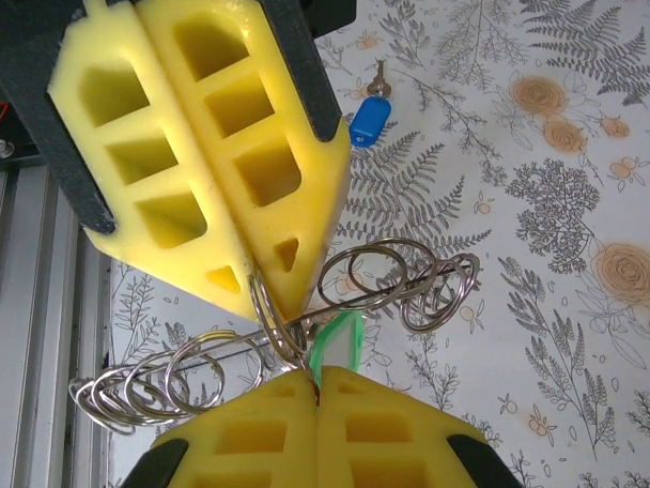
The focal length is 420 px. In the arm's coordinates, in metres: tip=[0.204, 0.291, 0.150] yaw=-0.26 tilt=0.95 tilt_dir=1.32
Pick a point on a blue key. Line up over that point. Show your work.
Blue key: pixel (368, 123)
Where the gripper would land: (316, 432)
Error right in the picture ≈ 0.040 m
Error up in the picture ≈ 0.199 m
Picture right, in the arm's axes = (cos(yaw), sin(yaw)) = (cos(-0.26), sin(-0.26)) = (0.966, -0.257)
Picture up, in the arm's axes = (-sin(yaw), cos(yaw)) = (0.257, 0.966)
Move = error right × picture right + error up × picture up = 0.040 × (0.966, -0.257) + 0.199 × (0.257, 0.966) = (0.090, 0.182) m
New position = tip + move = (0.204, 0.291) + (0.090, 0.182) = (0.294, 0.473) m
Distance to move = √(0.090² + 0.182²) = 0.203 m
Lined up already (within 0.02 m)? 0.203 ≥ 0.02, so no
